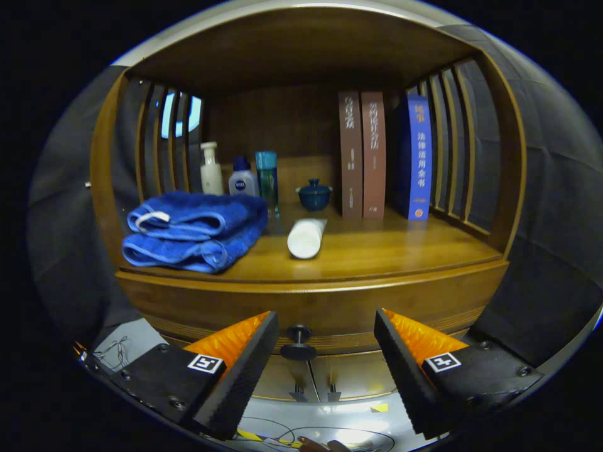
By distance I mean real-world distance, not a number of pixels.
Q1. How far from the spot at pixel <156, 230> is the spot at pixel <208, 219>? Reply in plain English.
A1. Best guess: 7.8 centimetres.

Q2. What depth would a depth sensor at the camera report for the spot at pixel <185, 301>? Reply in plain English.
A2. 18.1 centimetres, roughly.

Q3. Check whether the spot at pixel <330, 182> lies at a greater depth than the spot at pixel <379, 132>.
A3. yep

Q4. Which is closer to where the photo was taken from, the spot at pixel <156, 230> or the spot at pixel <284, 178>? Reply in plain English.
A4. It's the spot at pixel <156, 230>.

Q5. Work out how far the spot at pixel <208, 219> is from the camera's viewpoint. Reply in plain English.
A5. Depth: 22.2 centimetres.

